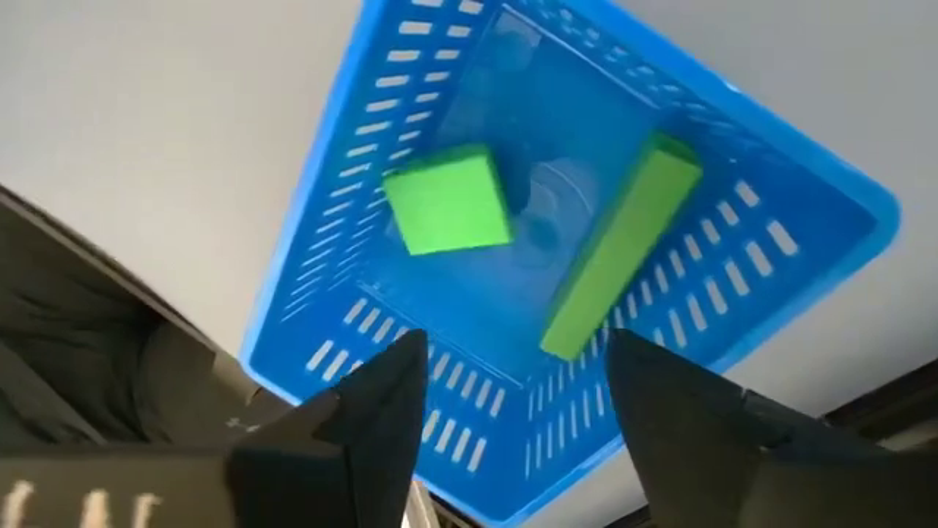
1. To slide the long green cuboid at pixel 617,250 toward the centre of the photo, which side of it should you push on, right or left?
Right
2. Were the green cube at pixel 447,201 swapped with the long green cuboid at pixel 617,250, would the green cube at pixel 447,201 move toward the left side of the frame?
No
